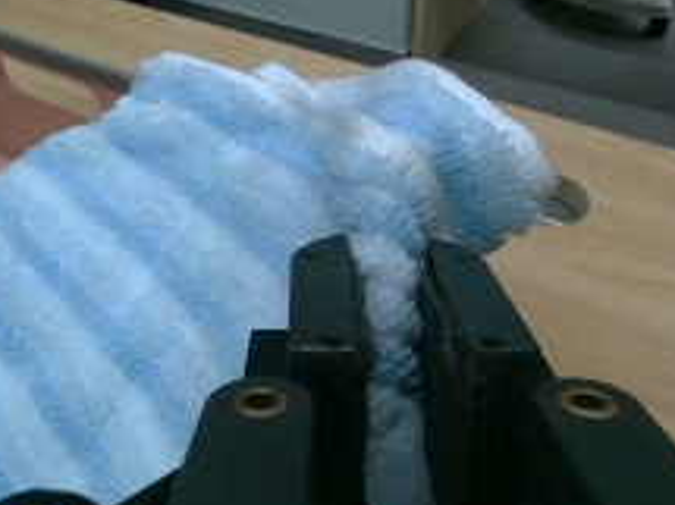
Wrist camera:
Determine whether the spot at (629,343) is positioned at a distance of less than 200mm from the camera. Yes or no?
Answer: no
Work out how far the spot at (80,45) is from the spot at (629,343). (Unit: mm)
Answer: about 454mm
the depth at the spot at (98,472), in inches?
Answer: about 4.4in
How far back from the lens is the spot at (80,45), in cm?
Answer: about 53.7cm
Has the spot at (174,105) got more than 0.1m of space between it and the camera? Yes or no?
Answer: yes
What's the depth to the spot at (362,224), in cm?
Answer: about 11.6cm
